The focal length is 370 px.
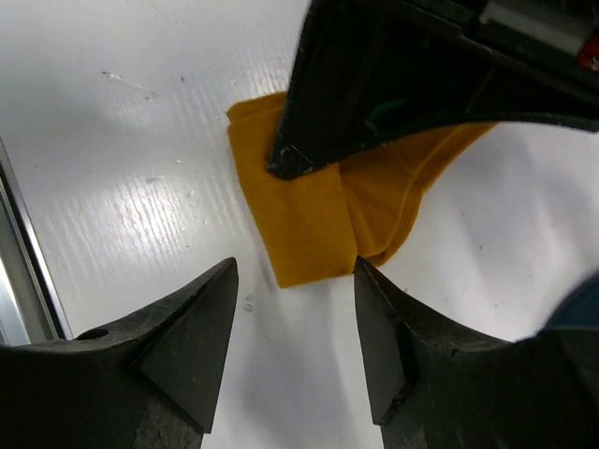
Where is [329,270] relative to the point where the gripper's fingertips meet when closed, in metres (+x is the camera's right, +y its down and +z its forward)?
(0.016, 0.004, 0.024)

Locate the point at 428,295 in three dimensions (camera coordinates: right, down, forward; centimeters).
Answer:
(6.6, 4.0, 20.1)

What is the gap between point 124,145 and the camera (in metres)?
0.18

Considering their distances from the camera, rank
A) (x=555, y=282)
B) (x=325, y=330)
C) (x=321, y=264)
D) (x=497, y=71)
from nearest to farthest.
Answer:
(x=497, y=71), (x=321, y=264), (x=325, y=330), (x=555, y=282)

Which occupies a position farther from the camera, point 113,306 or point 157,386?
point 113,306

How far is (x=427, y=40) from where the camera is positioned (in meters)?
0.12

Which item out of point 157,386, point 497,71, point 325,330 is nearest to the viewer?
point 157,386

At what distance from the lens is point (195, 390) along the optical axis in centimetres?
9.6

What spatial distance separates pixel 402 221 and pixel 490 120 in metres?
0.08

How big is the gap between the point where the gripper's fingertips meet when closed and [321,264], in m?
0.03

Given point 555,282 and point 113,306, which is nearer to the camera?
point 113,306

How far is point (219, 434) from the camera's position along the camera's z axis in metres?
0.18

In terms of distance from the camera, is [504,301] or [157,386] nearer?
[157,386]

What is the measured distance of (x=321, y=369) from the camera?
191 mm

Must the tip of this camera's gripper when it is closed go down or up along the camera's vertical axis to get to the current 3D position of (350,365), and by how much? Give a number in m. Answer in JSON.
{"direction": "down", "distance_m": 0.057}

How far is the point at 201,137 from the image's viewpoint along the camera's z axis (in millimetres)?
185

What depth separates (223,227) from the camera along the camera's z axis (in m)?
0.19

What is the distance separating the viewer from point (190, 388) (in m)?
0.09

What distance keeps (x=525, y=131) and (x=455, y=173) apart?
52 millimetres

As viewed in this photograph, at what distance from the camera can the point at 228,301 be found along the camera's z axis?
5.27 inches

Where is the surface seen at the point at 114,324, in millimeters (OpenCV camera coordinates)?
(-44, 23, 84)

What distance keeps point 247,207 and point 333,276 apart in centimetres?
5.6

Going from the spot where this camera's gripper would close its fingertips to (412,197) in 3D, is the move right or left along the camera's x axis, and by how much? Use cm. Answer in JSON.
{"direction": "right", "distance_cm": 6.1}

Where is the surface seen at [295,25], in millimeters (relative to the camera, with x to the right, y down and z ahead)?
(-6, -105, 195)

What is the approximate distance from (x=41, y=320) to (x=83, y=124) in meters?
0.10

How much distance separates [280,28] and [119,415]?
18.9 cm
